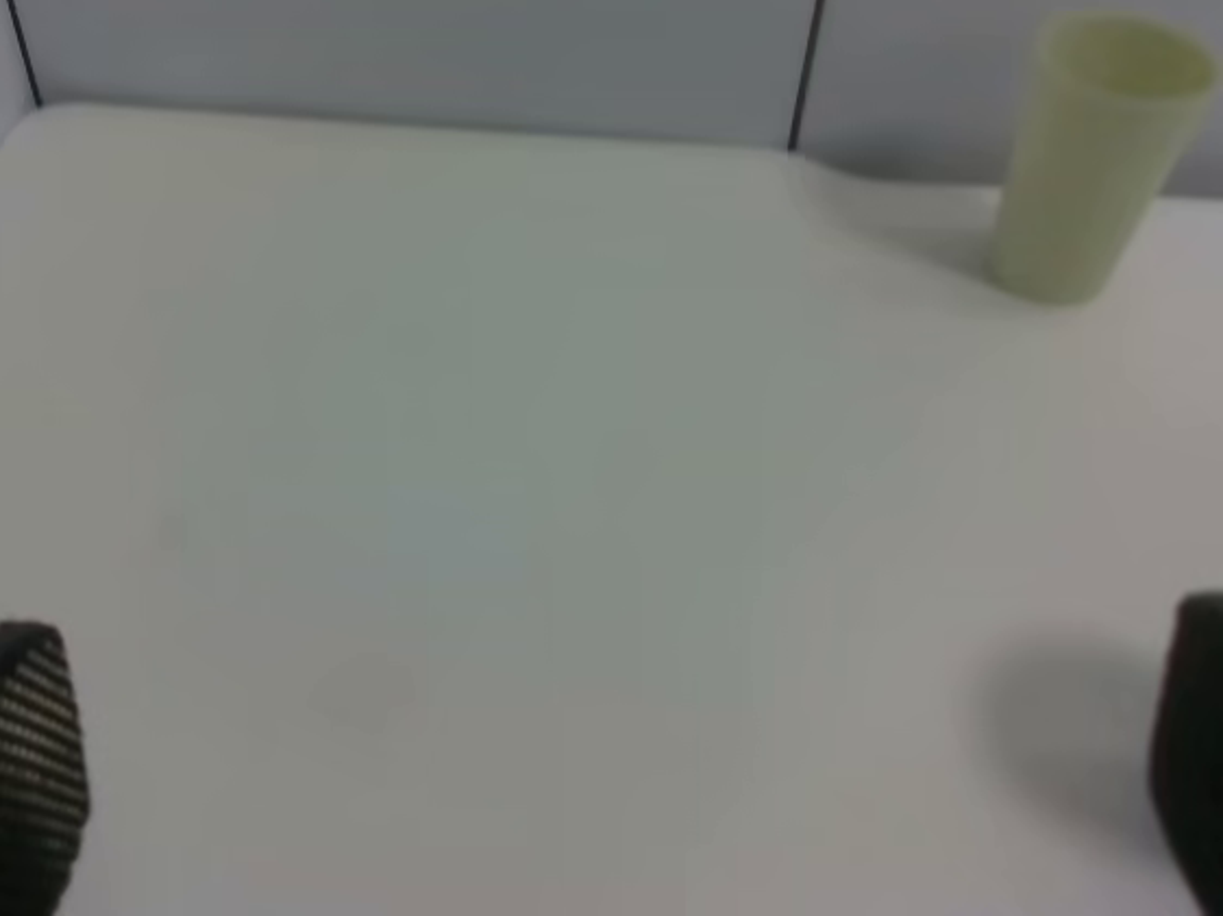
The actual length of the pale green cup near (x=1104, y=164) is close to 4.1 inches.
